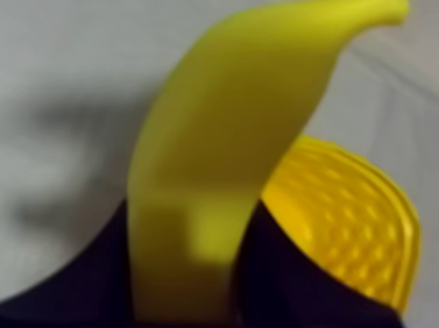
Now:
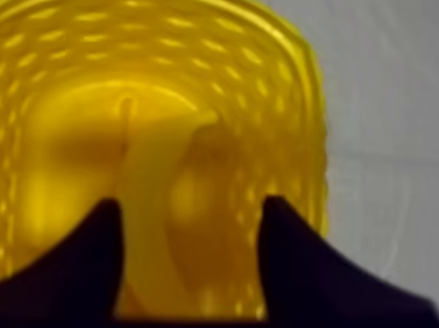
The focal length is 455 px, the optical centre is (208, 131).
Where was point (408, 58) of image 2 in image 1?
out of view
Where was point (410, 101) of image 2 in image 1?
out of view
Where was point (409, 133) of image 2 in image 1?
out of view
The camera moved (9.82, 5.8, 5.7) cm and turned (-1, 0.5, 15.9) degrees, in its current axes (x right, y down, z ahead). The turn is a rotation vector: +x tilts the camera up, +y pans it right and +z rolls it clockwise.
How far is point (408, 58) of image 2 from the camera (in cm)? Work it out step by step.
Match in image 1: out of view, so can't triangulate
Depth: about 36.4 cm
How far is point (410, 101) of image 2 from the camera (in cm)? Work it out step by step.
Match in image 1: out of view, so can't triangulate
Depth: about 35.4 cm
